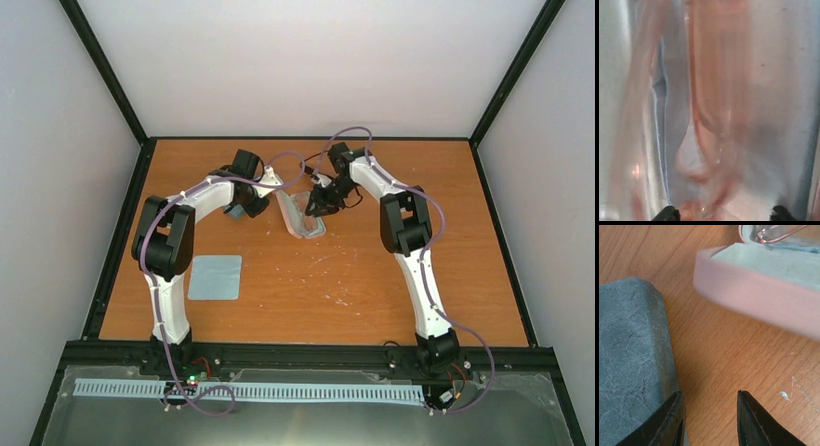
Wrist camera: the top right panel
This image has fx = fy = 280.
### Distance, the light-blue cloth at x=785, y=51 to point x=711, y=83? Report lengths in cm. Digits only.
3.2

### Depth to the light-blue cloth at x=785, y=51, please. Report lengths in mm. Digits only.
82

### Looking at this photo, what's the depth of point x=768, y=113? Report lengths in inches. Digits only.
3.6

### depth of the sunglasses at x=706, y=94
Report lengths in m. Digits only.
0.107

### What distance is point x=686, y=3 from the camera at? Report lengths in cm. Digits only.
10.1

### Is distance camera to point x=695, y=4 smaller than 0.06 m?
no

